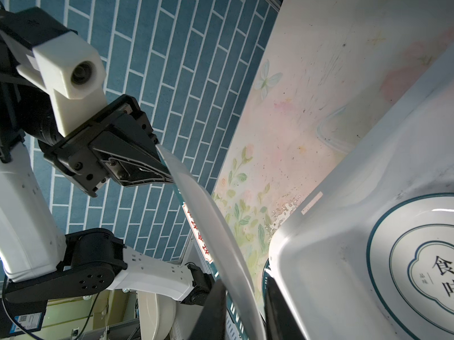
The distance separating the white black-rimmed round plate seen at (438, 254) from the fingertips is 29 cm.
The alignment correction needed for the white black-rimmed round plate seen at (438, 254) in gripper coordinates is 25 cm to the right and 10 cm down.
